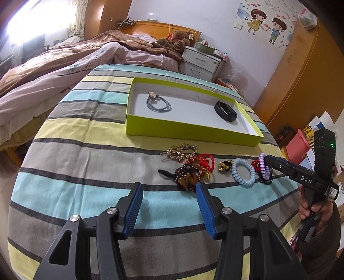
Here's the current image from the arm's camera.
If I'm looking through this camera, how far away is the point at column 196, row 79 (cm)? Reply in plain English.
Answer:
43 centimeters or so.
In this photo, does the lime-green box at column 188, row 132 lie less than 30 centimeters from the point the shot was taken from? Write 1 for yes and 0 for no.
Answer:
1
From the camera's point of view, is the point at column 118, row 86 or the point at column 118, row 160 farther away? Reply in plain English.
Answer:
The point at column 118, row 86 is the farther one.
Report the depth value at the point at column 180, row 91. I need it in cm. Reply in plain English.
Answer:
Its depth is about 29 centimeters.
